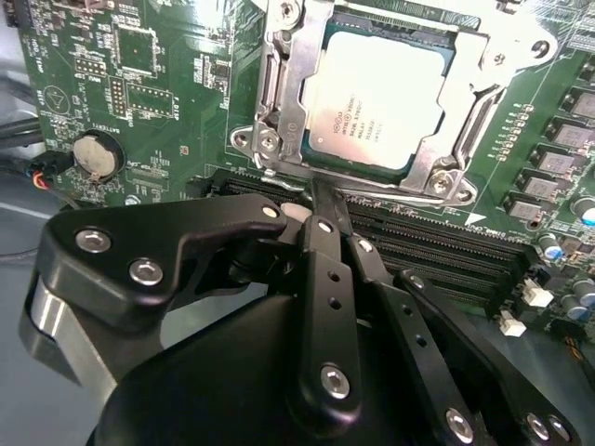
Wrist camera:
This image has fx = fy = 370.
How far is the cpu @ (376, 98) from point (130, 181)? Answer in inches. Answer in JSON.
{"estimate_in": 4.8}

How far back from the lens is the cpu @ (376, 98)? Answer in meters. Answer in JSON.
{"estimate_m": 0.129}

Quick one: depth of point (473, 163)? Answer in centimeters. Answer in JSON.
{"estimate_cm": 14.3}

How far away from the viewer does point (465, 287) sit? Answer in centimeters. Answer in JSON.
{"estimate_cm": 17.5}

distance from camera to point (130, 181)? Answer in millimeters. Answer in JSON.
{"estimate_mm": 179}

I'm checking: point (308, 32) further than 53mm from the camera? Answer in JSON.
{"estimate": true}

